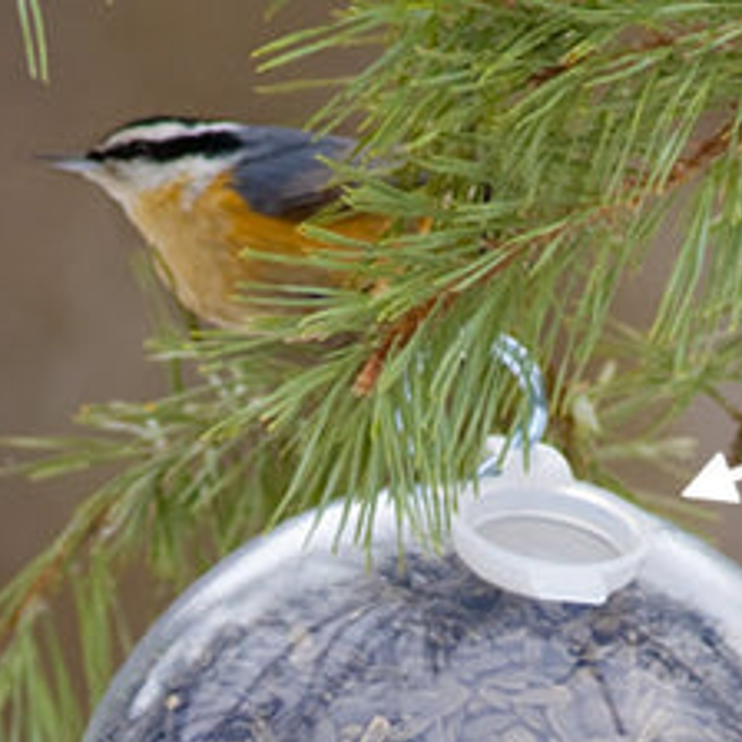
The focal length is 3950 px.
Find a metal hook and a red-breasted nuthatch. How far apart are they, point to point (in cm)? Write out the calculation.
Metal hook: pixel (531, 402), depth ≈ 69.4 cm
Red-breasted nuthatch: pixel (223, 200), depth ≈ 81.9 cm
Difference across the image ≈ 8.2 cm
Depth difference = 81.9 - 69.4 = 12.5 cm
Total distance = sqrt(difference across the image^2 + depth difference^2) = sqrt(8.2^2 + 12.5^2) = 14.9 cm
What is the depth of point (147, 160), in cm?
84.5
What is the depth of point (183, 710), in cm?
70.2
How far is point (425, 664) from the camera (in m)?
0.69
